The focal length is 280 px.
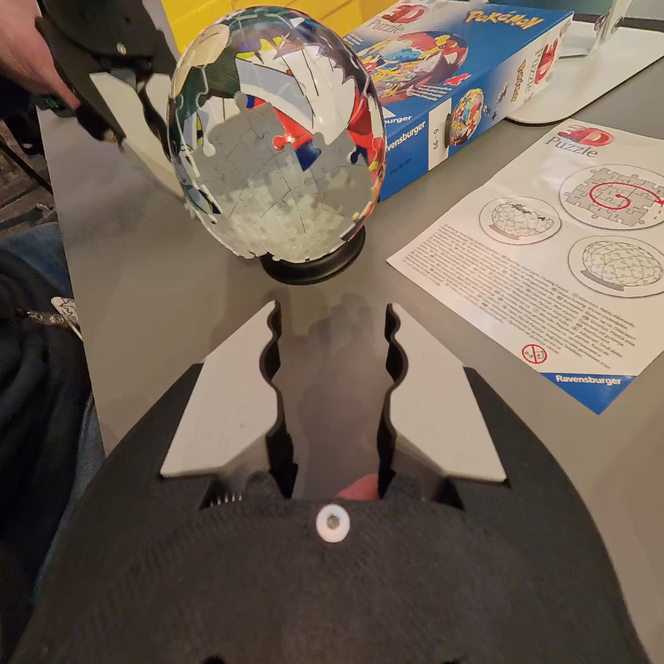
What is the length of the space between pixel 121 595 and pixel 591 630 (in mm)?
70

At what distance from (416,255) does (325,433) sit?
5.52 inches

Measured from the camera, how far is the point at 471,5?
10.22 inches

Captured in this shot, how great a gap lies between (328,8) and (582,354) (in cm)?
47.5

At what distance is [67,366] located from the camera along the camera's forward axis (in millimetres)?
222

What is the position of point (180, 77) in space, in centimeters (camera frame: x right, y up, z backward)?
(-6.9, 11.6, -12.6)

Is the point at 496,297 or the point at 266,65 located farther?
the point at 496,297

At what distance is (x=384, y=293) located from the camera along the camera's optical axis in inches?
7.74

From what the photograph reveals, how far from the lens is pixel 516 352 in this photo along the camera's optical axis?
158 mm

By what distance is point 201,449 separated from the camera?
66 millimetres

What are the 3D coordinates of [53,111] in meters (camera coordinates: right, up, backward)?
(-0.589, 0.467, -0.590)

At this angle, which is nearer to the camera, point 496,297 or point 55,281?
point 496,297

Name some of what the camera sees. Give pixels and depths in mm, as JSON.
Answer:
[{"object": "puzzle ball", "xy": [276, 144], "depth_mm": 122}, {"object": "leaflet", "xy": [538, 287], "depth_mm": 173}, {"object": "worktop", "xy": [432, 315], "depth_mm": 181}, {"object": "box", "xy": [467, 90], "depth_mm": 209}, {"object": "table", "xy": [144, 287], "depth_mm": 257}]

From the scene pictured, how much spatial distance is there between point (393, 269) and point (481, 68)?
16.6 centimetres

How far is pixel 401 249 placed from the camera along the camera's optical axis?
0.695 ft

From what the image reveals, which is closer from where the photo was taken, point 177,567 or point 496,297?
point 177,567

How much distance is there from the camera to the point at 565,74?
0.861 feet

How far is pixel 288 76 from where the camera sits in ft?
0.378
